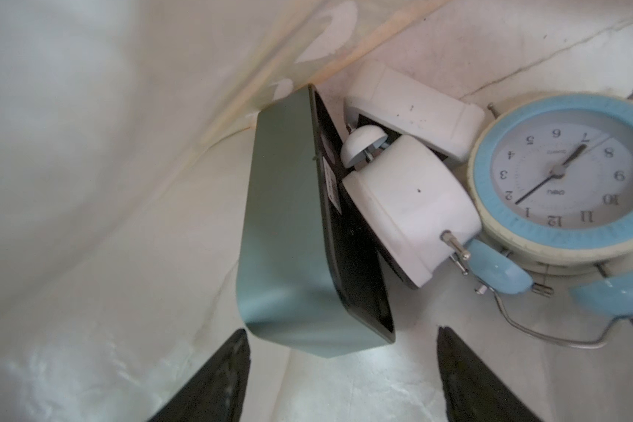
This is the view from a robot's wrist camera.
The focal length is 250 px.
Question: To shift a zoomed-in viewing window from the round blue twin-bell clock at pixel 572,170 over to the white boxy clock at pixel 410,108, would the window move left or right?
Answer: Left.

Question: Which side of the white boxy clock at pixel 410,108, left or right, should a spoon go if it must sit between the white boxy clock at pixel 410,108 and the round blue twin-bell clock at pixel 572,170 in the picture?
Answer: Right.

